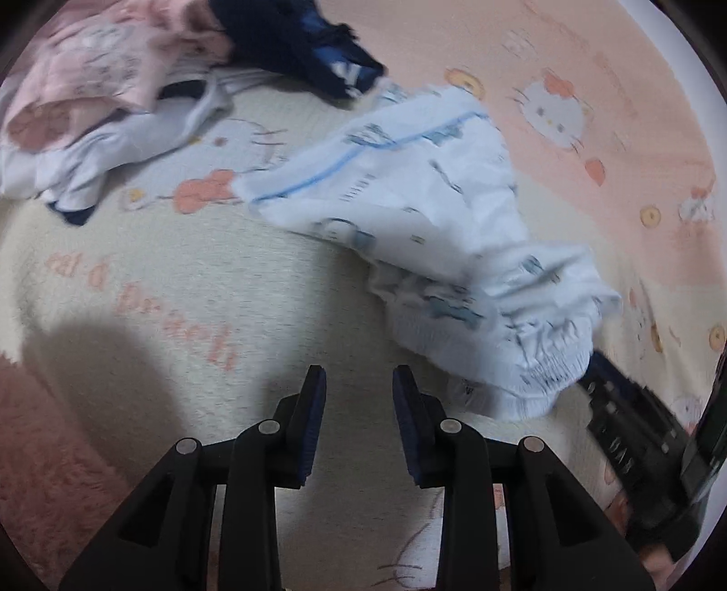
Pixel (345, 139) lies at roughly 15 centimeters from the camera.
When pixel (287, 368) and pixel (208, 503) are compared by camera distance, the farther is pixel (287, 368).
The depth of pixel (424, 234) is 14 centimeters.
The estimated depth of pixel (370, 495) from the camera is 12 centimeters.
